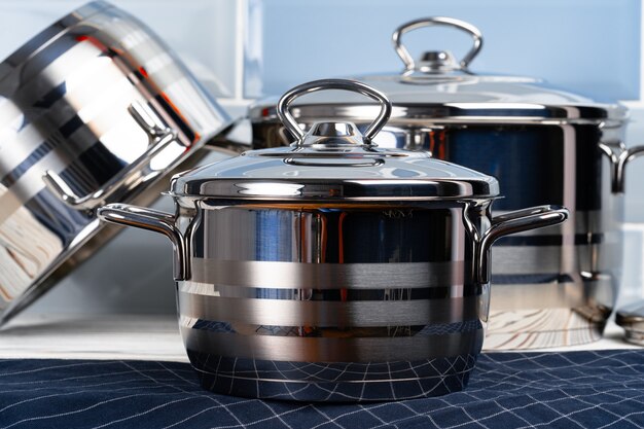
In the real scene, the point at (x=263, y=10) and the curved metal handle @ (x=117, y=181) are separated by 31.5 cm, point to point.
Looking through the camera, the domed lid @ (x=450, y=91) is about 102.2 cm away.
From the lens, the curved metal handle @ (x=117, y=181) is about 102.0 cm away.
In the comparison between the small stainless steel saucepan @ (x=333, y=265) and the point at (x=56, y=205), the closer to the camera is the small stainless steel saucepan @ (x=333, y=265).
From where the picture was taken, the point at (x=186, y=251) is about 87.4 cm away.
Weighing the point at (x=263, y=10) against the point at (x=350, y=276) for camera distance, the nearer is the point at (x=350, y=276).
